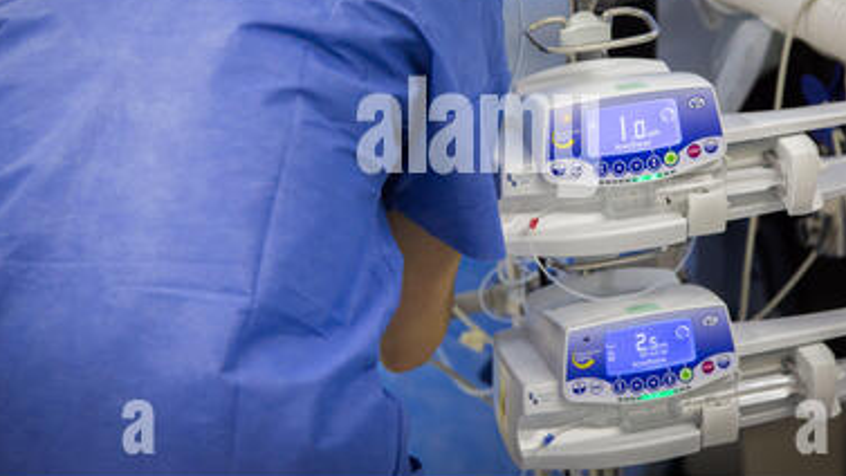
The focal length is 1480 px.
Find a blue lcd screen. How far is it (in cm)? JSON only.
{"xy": [649, 346], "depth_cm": 113.0}
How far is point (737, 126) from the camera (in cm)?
114.1
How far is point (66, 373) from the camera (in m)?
0.91
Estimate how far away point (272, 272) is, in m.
0.90
